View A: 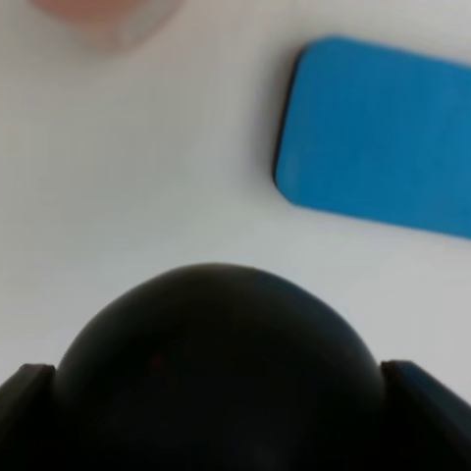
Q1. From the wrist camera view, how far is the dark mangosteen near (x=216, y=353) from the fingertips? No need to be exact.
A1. 4 centimeters.

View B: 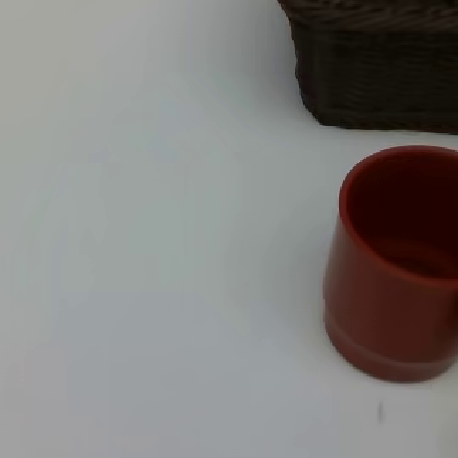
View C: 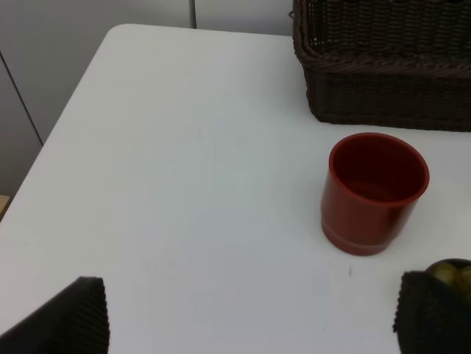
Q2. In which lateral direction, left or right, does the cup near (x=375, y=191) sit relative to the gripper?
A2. Right.

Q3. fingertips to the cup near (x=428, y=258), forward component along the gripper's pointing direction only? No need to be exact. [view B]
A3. 29 centimeters.

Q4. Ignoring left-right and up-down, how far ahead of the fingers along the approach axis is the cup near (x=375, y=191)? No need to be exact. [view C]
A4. 29 centimeters.

